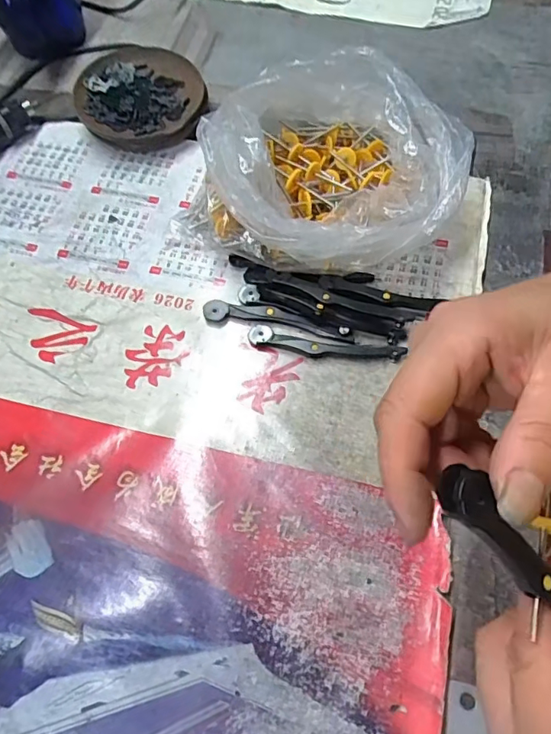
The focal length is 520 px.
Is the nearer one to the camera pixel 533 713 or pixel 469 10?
pixel 533 713

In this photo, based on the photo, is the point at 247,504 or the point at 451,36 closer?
the point at 247,504

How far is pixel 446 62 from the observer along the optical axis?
499mm

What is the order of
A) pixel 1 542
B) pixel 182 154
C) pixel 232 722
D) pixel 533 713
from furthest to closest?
pixel 182 154
pixel 1 542
pixel 232 722
pixel 533 713

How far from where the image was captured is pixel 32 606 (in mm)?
308

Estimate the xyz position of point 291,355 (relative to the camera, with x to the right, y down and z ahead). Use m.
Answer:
(0.011, -0.009, 0.375)

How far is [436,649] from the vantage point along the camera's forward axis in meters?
0.285

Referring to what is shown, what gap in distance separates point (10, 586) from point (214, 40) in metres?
0.536

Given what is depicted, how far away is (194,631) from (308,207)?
0.296m

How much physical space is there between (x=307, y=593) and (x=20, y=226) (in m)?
0.369

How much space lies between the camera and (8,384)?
1.227 ft

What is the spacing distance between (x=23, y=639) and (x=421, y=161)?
40.1 cm

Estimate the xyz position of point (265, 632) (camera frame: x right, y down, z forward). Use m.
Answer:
(-0.006, 0.152, 0.296)

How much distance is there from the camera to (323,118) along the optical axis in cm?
42.5

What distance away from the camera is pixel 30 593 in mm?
311

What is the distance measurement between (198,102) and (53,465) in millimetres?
338

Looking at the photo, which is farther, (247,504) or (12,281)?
(12,281)

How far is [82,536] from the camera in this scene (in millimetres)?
327

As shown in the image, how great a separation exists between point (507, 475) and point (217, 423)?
22.4 cm

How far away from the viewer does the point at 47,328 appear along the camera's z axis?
39.4cm

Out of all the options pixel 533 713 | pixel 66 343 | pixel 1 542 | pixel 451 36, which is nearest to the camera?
pixel 533 713

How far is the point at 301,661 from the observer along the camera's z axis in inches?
11.40

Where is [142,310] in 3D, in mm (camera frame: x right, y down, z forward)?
(-102, -43, 398)
